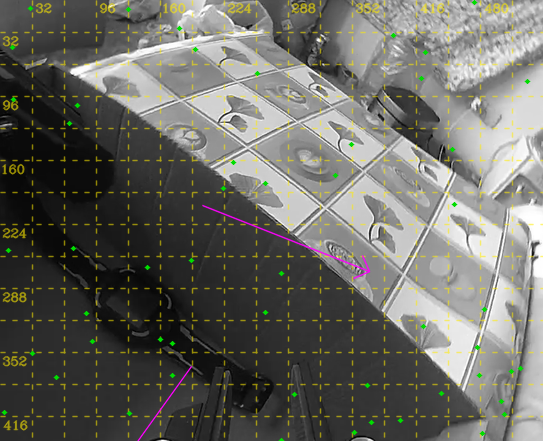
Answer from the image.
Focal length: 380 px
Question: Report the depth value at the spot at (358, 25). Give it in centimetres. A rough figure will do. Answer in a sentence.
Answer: The z-distance from the camera to the spot at (358, 25) is 167 cm.

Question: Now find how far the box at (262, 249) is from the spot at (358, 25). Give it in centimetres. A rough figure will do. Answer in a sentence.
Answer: distance from the spot at (358, 25) to the box at (262, 249) is roughly 186 cm

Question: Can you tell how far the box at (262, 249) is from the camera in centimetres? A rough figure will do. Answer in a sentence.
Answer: From the lens, the box at (262, 249) is about 17 cm away.

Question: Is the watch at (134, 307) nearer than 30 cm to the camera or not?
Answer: Yes.

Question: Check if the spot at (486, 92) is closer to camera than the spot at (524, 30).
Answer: No.

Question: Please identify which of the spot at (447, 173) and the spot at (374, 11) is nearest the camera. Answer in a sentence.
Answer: Between the spot at (447, 173) and the spot at (374, 11), the one closer to the camera is the spot at (447, 173).

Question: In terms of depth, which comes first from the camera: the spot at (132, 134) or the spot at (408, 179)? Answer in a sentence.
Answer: From the camera's viewpoint, the closer of the spot at (132, 134) and the spot at (408, 179) is the spot at (132, 134).

